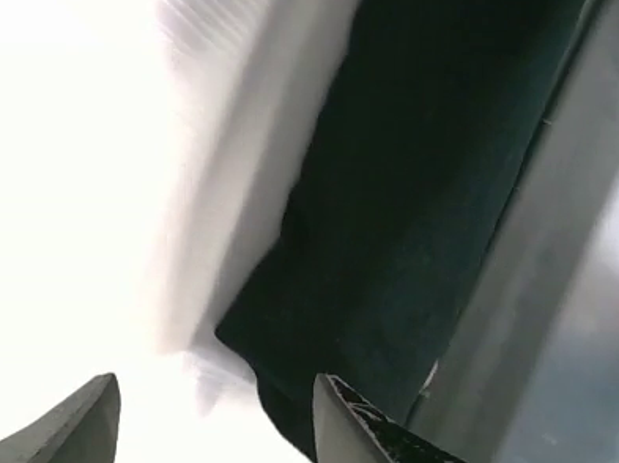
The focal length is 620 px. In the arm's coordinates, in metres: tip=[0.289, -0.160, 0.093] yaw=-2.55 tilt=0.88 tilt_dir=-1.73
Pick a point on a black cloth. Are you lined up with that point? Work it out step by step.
Black cloth: at (355, 298)
Where the gripper would land if lowered straight down: (64, 315)
Error right in the image ≈ 0.117 m
Error up in the image ≈ -0.007 m (measured parallel to the ground, though from here the point appears above the landing spot)
Image right, in the arm's axes = (cos(yaw), sin(yaw)) = (cos(-2.55), sin(-2.55)) = (-0.830, -0.558)
Image up, in the arm's axes = (-sin(yaw), cos(yaw)) = (0.558, -0.830)
Move = error right × image right + error up × image up = 0.117 × (-0.830, -0.558) + (-0.007) × (0.558, -0.830) = (-0.101, -0.059) m
Target = tip + move = (0.289, -0.160) + (-0.101, -0.059) = (0.188, -0.219) m
Distance to move = √((-0.101)² + (-0.059)²) = 0.117 m
Lined up (within 0.02 m)? 0.117 ≥ 0.02, so no
